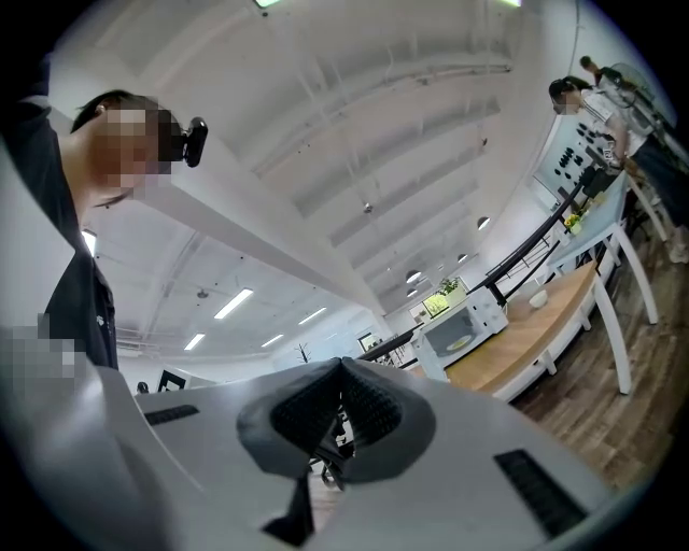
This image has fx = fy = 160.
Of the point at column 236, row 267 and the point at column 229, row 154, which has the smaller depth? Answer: the point at column 229, row 154
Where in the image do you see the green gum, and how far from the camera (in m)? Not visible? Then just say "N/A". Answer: N/A
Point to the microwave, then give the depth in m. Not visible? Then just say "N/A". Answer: column 463, row 328, 0.84 metres
